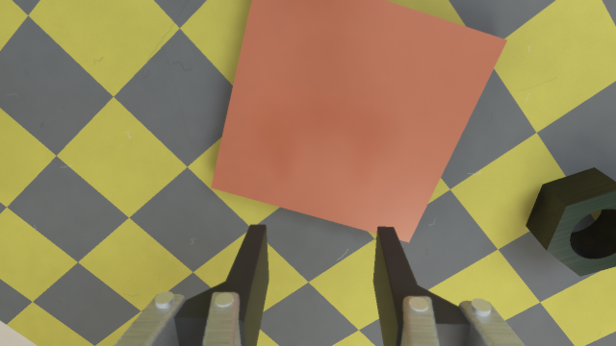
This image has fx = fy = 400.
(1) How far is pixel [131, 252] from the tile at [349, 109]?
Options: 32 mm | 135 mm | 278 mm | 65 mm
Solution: 135 mm
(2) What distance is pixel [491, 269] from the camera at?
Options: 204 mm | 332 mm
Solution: 204 mm
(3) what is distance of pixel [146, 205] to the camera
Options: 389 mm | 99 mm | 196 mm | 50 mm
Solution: 196 mm
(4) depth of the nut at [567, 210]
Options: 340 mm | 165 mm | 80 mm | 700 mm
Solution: 165 mm
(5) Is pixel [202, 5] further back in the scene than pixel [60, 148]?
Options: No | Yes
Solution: No
